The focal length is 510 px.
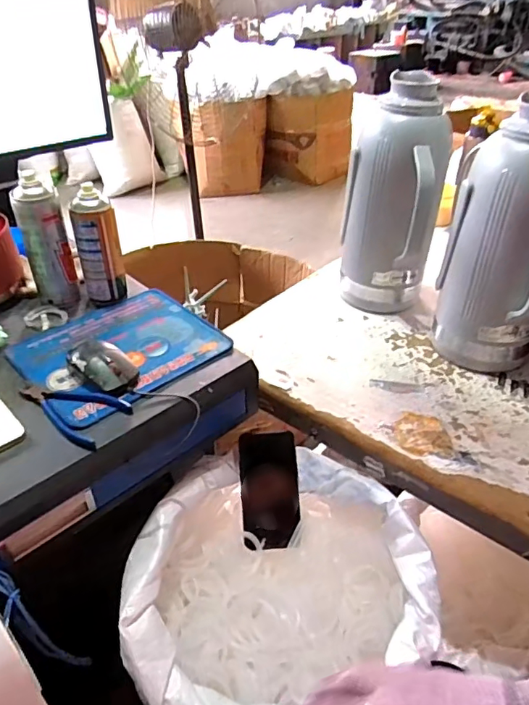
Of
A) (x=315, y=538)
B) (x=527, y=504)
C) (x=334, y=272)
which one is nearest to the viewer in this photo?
(x=527, y=504)

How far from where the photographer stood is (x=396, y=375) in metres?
0.814

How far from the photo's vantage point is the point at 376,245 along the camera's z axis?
0.885 m

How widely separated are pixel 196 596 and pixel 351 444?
28.4 centimetres

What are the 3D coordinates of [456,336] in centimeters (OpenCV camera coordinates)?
(31.4, -2.7, 83.3)

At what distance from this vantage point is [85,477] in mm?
586

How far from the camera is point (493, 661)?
720mm

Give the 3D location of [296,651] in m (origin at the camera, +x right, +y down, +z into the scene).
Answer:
(0.039, 0.357, 0.610)

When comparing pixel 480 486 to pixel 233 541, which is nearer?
pixel 480 486

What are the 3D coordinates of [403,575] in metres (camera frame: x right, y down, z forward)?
(0.169, 0.270, 0.619)

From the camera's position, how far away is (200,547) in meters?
0.727

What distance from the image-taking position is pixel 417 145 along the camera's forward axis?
0.789m

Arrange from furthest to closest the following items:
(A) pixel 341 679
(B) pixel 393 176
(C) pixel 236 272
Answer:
(C) pixel 236 272 → (B) pixel 393 176 → (A) pixel 341 679

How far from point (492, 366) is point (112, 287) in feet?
2.055

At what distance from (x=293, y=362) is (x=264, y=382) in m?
0.074

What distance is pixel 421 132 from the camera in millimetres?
805

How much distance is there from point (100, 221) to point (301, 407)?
40.1 centimetres

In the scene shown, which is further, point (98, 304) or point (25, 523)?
point (98, 304)

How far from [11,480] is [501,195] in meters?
0.701

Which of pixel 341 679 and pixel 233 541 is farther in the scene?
pixel 233 541

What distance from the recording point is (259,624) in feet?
2.065

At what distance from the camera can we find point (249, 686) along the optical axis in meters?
0.586

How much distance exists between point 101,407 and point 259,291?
1055mm
